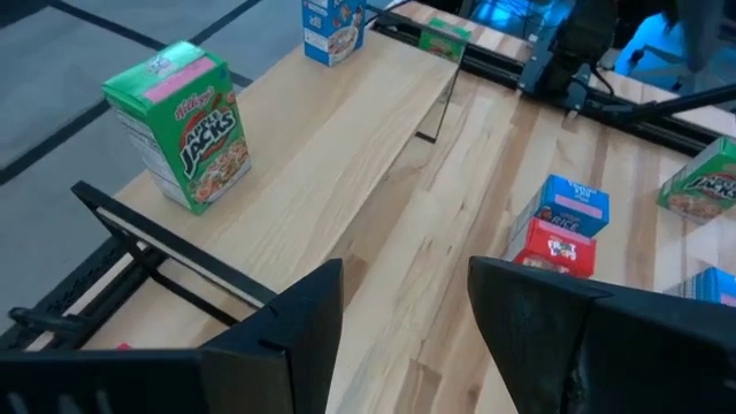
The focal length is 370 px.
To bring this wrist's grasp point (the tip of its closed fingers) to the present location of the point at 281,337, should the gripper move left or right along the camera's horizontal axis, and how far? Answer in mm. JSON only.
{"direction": "left", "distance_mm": 25}

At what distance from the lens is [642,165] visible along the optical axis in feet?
2.182

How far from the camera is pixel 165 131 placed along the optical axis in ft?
0.826

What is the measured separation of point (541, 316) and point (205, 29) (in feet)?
8.329

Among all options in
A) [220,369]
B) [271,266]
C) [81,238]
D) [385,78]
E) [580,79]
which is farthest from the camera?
[81,238]

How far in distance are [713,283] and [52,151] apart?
6.760 feet

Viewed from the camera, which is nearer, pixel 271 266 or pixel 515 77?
pixel 271 266

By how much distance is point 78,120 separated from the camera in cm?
163.7

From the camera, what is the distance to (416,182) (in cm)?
58.1

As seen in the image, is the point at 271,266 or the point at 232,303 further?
the point at 232,303

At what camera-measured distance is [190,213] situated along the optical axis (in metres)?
0.329

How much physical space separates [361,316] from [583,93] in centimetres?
61.4

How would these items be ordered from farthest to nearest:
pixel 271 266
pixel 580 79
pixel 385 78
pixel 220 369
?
pixel 580 79 > pixel 385 78 > pixel 271 266 > pixel 220 369

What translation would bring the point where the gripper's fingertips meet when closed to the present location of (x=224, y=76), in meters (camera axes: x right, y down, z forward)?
(-0.118, -0.118, 0.163)

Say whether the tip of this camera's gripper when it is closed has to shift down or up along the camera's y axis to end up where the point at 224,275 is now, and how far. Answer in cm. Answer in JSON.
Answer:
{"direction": "down", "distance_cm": 2.7}

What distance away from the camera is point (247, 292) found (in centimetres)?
26.5

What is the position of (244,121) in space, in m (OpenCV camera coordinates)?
(-0.137, -0.097, 0.401)

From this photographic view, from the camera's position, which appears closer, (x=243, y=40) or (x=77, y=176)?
(x=77, y=176)

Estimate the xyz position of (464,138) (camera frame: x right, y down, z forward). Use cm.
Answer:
(16.2, -12.7, 65.2)

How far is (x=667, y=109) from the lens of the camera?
657 mm

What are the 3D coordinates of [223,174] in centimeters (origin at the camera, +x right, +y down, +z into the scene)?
(-13.2, -3.3, 33.2)

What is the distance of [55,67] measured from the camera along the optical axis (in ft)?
5.946

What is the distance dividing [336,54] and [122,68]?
1919mm

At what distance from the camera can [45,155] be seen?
1510 mm

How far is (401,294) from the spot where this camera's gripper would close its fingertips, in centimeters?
37.2

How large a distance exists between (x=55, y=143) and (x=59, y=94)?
319 mm

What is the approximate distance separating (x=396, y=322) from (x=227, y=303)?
20.2 cm
